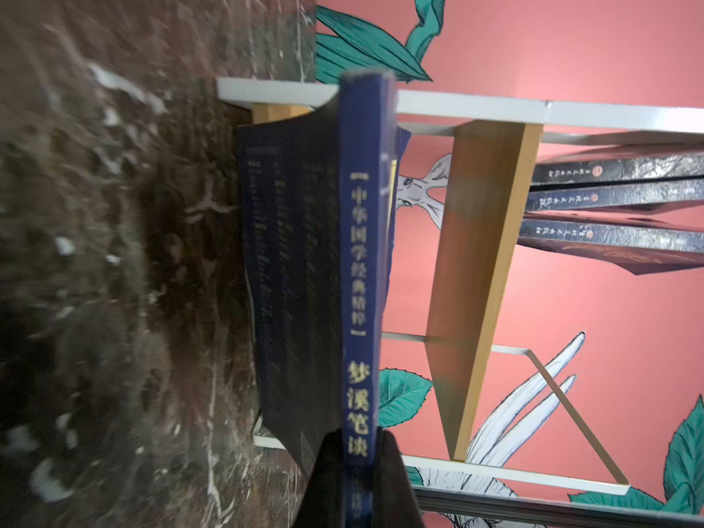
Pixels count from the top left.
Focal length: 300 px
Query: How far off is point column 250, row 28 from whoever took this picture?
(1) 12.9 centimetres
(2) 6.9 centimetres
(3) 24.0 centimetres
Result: (3) 24.0 centimetres
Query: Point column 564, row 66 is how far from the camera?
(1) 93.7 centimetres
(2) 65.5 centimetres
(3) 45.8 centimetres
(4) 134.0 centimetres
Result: (3) 45.8 centimetres
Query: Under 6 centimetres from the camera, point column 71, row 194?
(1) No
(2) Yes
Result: (1) No
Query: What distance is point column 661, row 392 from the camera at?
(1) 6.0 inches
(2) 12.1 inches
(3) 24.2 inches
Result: (3) 24.2 inches
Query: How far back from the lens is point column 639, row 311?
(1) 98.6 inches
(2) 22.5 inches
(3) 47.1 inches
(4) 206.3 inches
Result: (2) 22.5 inches
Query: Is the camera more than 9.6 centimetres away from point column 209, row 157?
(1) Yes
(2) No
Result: (1) Yes
